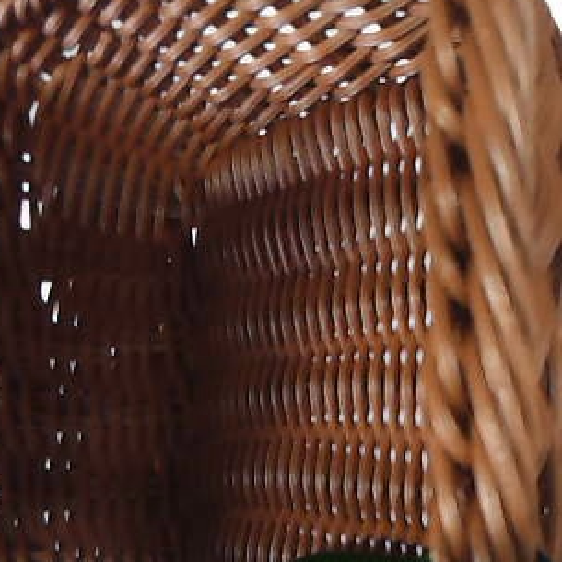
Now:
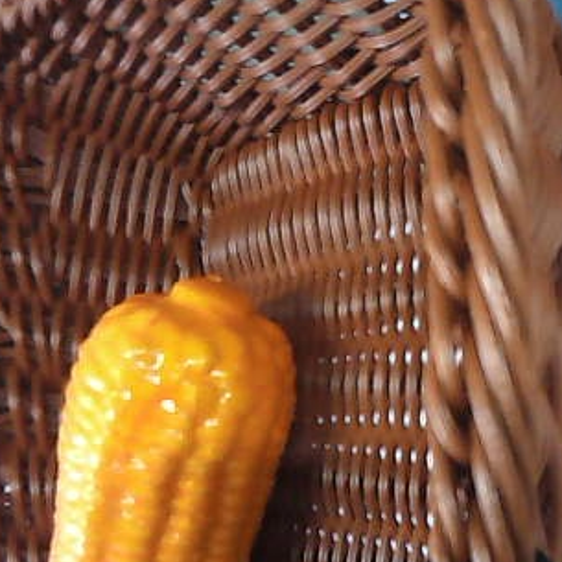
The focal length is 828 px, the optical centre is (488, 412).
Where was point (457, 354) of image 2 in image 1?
moved
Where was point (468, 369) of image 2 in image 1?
moved
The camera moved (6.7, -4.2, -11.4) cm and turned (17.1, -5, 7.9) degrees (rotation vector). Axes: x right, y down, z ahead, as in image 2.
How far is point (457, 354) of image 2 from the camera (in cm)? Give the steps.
In image 1: it moved, so can't triangulate
Depth: about 11.0 cm
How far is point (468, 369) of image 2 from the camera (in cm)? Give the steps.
In image 1: it moved, so can't triangulate
Depth: about 10.9 cm
